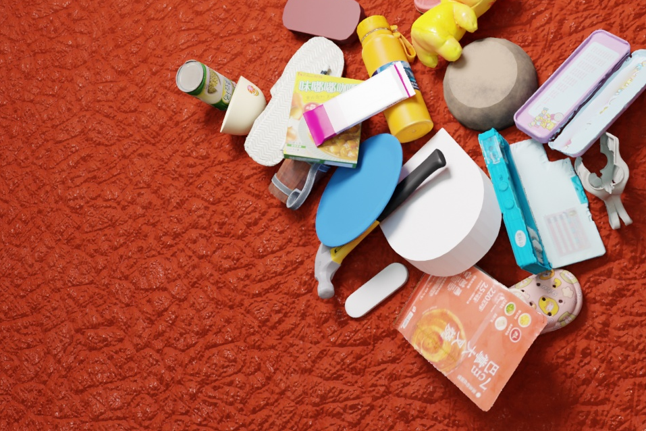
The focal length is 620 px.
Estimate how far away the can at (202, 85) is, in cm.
125.4
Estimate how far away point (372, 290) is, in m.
1.102
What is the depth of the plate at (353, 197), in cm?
108.9
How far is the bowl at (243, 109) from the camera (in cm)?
123.0
